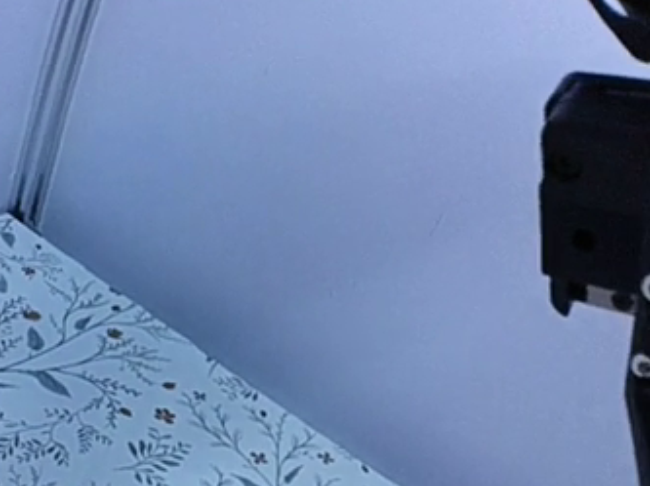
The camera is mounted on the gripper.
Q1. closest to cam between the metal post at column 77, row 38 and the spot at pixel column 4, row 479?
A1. The spot at pixel column 4, row 479

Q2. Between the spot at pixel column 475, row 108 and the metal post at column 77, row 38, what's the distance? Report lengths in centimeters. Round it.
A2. Roughly 41 cm

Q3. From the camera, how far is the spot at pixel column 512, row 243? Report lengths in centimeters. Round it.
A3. Roughly 52 cm

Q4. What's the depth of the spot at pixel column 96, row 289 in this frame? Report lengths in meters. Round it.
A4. Roughly 0.60 m

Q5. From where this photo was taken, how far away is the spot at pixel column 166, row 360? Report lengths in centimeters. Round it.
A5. Roughly 55 cm

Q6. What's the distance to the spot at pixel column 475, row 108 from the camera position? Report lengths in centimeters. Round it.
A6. Roughly 52 cm

